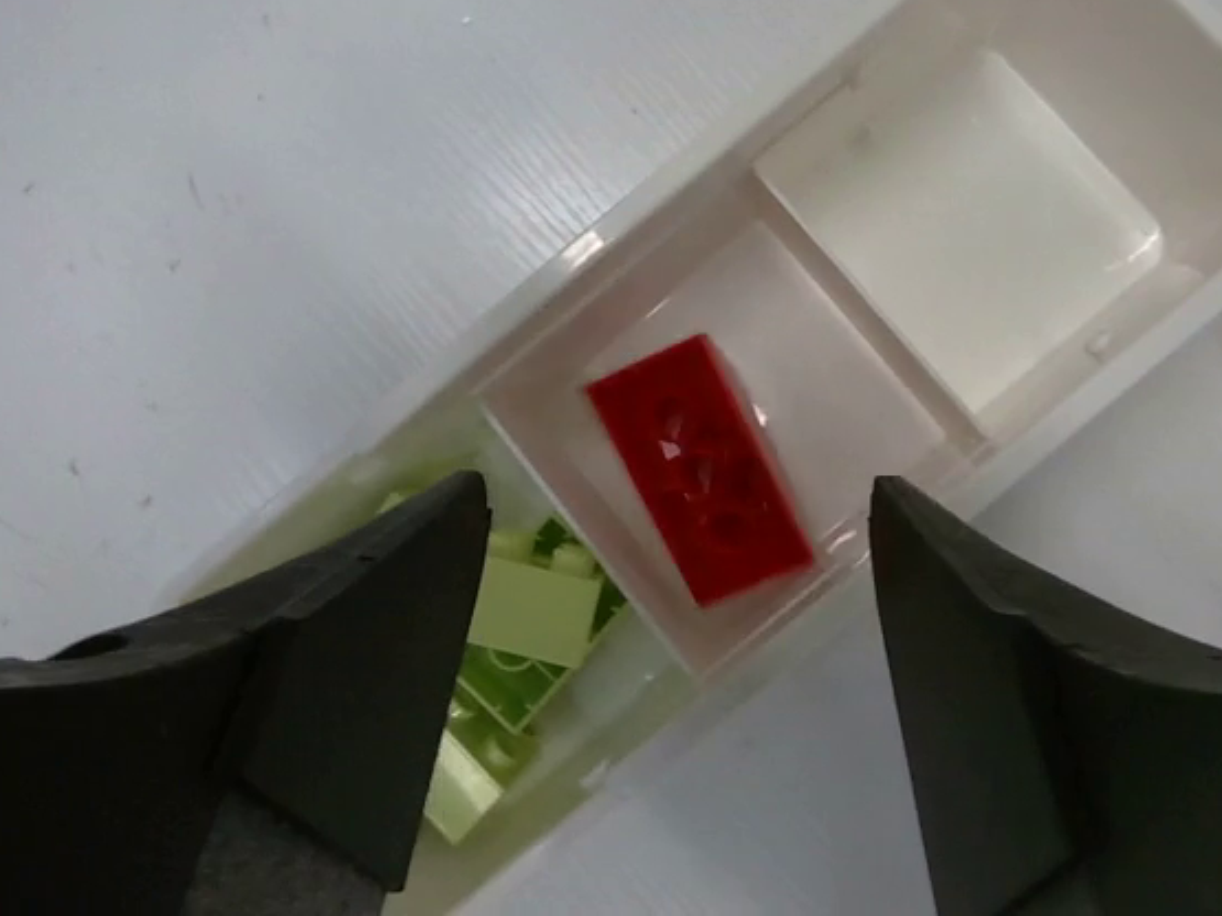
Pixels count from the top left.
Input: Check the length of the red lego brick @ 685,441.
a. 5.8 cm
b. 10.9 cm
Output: a
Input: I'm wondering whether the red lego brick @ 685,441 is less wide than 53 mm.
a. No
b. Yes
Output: b
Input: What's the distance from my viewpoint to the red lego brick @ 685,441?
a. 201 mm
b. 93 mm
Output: a
